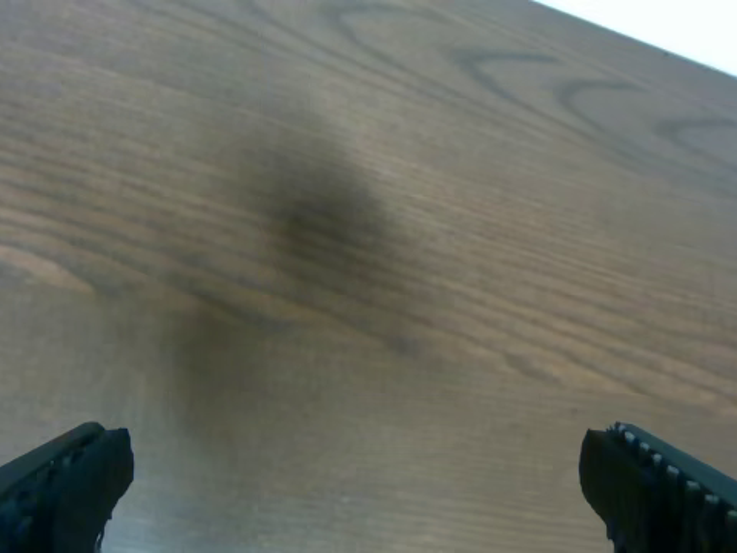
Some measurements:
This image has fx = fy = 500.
What's the distance from my viewpoint to pixel x=29, y=269, in inches? Number only.
10.0
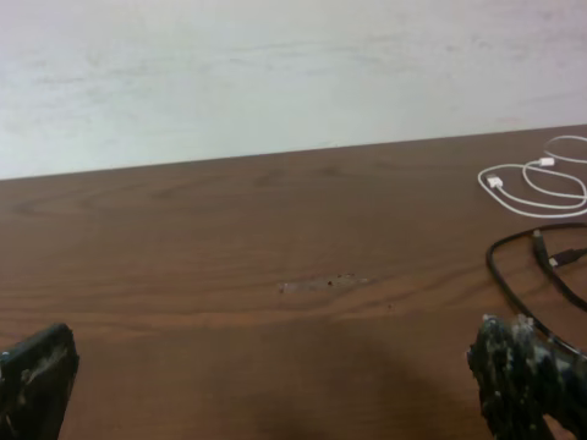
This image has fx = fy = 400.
What's the distance from my viewpoint to pixel x=379, y=417, in inches? Number only.
9.9
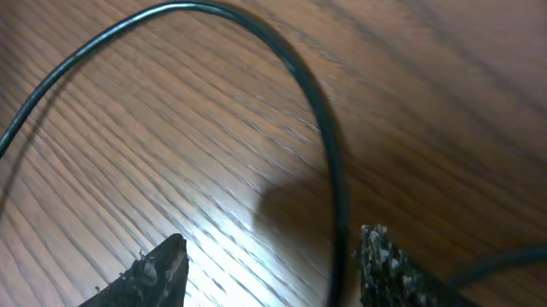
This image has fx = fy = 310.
What's the distance from my viewpoint to pixel x=414, y=178, in inches? Number only.
4.2
